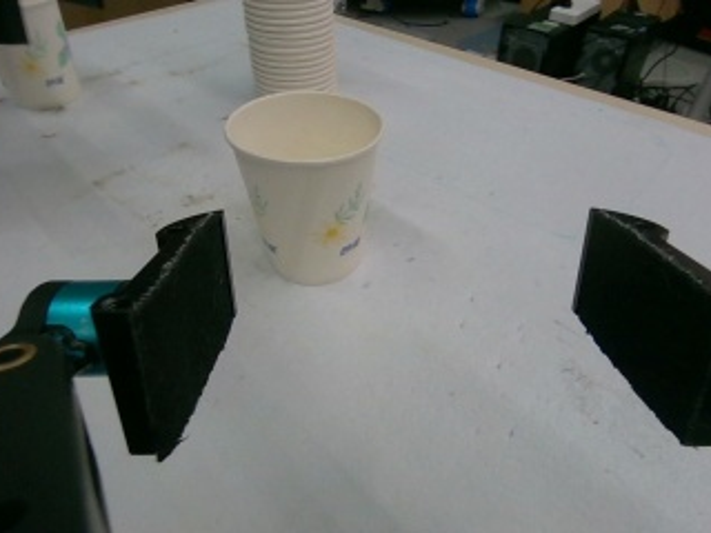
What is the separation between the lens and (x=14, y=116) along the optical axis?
0.40 meters

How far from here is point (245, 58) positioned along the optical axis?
49.9 cm

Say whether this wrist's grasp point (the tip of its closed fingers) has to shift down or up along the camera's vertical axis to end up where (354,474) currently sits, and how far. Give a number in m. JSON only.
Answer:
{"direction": "down", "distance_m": 0.071}

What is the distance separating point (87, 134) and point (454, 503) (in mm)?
375

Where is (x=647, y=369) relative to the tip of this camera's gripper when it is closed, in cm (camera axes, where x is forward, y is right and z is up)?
(-2.3, 4.4, -1.1)

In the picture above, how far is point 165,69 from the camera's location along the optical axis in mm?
479

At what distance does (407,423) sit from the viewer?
0.652ft

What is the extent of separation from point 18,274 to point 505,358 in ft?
0.85

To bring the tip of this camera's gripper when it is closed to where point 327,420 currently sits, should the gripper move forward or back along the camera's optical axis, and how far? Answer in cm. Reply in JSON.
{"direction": "forward", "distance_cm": 8.8}

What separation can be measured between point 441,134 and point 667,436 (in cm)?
26.2

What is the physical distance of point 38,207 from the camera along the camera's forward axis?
12.23 inches

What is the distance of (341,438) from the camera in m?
0.19

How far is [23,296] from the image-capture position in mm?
253

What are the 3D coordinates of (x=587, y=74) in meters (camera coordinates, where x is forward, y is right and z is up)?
(1.553, 0.760, 0.629)

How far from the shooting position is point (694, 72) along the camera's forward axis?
2.08 metres

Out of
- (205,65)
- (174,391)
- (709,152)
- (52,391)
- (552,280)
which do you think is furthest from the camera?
(205,65)

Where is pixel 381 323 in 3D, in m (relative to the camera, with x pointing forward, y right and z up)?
(0.238, 0.013, -0.028)

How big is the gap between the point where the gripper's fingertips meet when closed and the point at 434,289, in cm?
14.5

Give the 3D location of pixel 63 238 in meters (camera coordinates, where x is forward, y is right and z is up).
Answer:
(0.288, -0.173, 0.016)

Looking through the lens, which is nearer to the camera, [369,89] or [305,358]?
[305,358]

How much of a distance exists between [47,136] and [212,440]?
0.31 m

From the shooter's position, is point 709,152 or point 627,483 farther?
point 709,152

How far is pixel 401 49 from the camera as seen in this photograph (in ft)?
1.69

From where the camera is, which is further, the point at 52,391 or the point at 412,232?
the point at 412,232

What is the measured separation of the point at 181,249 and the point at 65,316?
22mm

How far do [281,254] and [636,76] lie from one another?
1835 mm

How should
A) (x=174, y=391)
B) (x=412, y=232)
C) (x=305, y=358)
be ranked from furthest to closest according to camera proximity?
(x=412, y=232) > (x=305, y=358) > (x=174, y=391)
